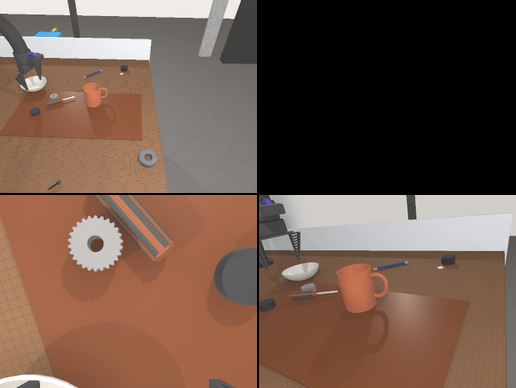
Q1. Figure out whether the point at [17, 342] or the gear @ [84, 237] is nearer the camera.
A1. gear @ [84, 237]

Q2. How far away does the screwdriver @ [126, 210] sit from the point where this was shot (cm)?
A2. 20.3

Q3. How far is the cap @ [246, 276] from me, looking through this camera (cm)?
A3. 21.3

